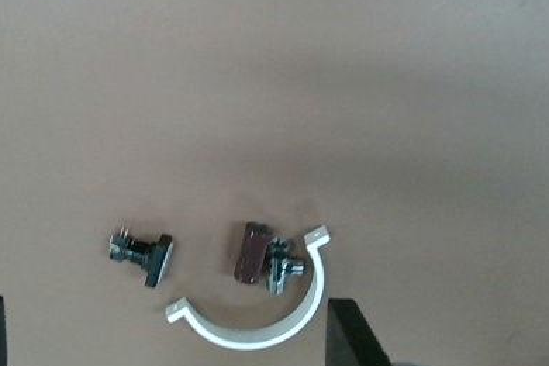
Which way must the separate black T-bolt move to reach the bolt, left or right?
A) left B) right
B) right
Does a forward move of 600 mm take the gripper's fingertips past the separate black T-bolt?
A) Yes B) No
A) Yes
If the camera-carrying gripper advances 650 mm, do the fingertips stop short of the point even with the bolt?
A) Yes B) No
B) No
